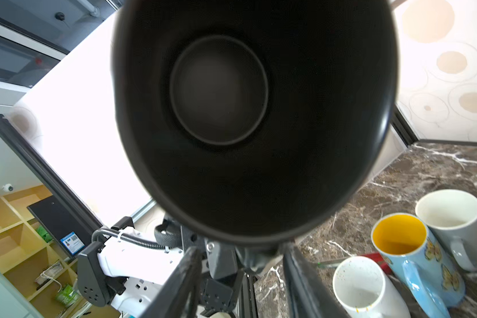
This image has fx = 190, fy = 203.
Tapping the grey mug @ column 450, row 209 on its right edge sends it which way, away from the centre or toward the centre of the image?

toward the centre

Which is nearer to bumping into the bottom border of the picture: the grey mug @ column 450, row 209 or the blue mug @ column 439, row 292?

the blue mug

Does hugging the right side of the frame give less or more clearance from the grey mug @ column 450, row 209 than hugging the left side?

less

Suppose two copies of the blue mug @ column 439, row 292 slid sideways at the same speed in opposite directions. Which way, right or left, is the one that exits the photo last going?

left

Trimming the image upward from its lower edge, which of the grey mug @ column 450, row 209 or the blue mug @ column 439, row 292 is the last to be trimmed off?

the grey mug

